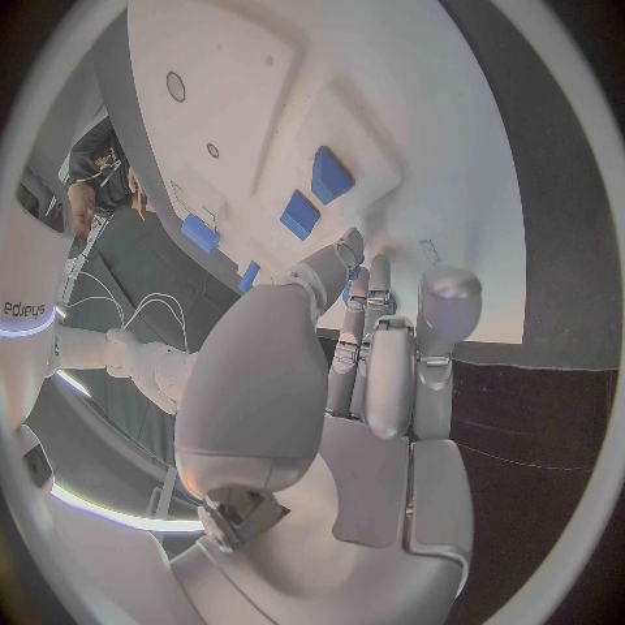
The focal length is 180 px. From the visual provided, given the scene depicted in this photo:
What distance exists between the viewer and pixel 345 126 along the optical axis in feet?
0.209

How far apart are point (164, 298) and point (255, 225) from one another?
3.942ft

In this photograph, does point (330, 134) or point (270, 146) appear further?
point (270, 146)

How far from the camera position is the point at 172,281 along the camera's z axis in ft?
3.247

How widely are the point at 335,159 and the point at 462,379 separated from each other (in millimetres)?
696

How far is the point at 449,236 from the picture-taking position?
0.279 feet

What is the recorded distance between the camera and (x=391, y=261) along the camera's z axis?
0.130m

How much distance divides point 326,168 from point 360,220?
0.150 feet

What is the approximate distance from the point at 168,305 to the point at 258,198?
1.172 meters

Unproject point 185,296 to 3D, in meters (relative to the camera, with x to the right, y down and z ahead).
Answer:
(-0.911, -0.098, 1.036)

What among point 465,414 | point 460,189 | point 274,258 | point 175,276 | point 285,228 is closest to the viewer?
point 460,189

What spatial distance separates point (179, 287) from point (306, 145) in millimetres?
1336

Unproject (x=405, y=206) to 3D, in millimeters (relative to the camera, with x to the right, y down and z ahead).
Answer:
(53, -51, 88)

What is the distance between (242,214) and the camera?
0.173m

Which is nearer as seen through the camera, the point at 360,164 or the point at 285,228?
the point at 360,164

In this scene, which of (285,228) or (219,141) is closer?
(219,141)

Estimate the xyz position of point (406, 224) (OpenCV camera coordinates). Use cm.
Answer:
(5.8, -4.5, 9.8)

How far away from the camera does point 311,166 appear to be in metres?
0.089

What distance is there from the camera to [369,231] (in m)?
0.118

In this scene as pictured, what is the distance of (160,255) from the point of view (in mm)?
951

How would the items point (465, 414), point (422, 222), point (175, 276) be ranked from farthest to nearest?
1. point (175, 276)
2. point (465, 414)
3. point (422, 222)

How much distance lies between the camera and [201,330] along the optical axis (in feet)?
3.528

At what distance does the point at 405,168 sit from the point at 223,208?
18.8 centimetres
